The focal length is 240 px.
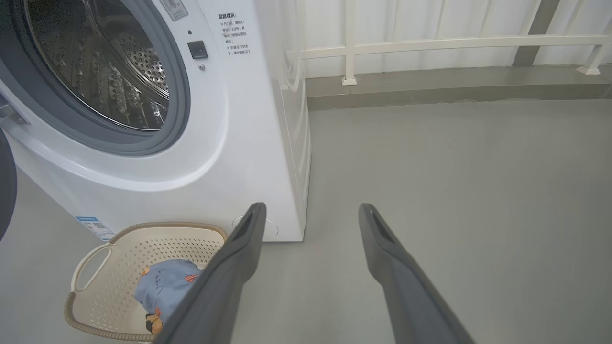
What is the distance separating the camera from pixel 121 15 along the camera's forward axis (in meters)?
0.58

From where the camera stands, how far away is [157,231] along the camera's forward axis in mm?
554

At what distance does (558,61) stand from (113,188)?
1.94 meters

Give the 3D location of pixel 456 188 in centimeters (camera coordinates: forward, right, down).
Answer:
(69.8, 45.3, -0.9)

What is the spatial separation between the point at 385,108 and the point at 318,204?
2.249ft

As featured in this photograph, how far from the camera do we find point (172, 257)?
0.61 m

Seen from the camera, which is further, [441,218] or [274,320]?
[441,218]

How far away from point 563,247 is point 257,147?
28.94 inches

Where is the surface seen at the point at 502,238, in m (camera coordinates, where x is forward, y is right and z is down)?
(0.564, 0.485, 0.116)

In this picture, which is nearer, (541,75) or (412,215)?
(412,215)

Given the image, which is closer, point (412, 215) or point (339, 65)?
point (412, 215)

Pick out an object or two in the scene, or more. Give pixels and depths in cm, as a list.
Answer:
- white railing (430, 45): 104.5 cm

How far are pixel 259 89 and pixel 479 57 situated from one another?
4.590ft

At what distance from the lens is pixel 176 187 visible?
0.49 m

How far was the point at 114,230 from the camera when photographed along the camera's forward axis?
0.62 m

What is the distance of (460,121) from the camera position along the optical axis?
0.96 m

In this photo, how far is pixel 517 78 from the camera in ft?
3.42

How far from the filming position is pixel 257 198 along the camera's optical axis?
1.600 ft
